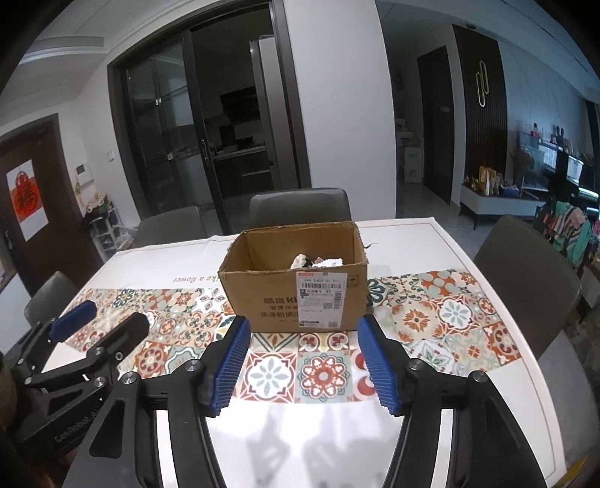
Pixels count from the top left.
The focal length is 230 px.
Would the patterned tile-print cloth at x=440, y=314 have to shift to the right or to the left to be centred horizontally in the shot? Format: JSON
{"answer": "left"}

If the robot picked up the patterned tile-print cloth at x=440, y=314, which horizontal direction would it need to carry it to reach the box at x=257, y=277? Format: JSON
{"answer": "left"}

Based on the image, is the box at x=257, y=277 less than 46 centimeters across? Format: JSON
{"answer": true}

